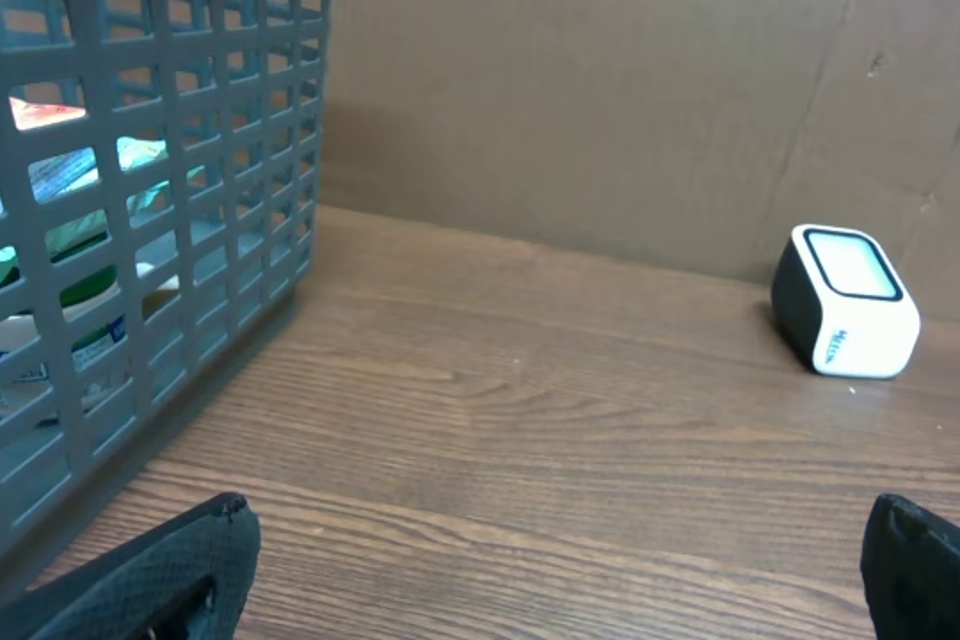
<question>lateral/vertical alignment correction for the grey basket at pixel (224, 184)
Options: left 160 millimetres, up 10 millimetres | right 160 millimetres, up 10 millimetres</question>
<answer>left 160 millimetres, up 10 millimetres</answer>
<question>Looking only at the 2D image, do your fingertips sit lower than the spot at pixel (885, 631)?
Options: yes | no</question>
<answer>no</answer>
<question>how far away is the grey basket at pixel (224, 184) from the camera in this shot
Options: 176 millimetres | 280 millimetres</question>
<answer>280 millimetres</answer>
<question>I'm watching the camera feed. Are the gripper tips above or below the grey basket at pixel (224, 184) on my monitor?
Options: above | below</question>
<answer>below</answer>
